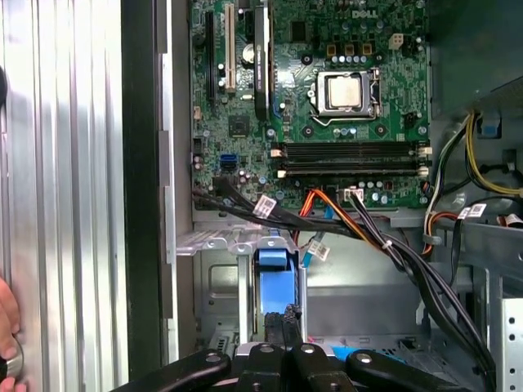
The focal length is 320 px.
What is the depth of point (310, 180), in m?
0.33
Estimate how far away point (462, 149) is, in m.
0.34
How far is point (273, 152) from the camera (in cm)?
31.4
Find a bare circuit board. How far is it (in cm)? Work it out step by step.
Location: (309, 87)
Opposite edges: (193, 104), (427, 104)
Apparent span = 427 − 193 = 234 px
Real span ≈ 24.4 cm
Depth = focal length × real span / apparent span = 320 × 24.4 / 234 = 33.4 cm
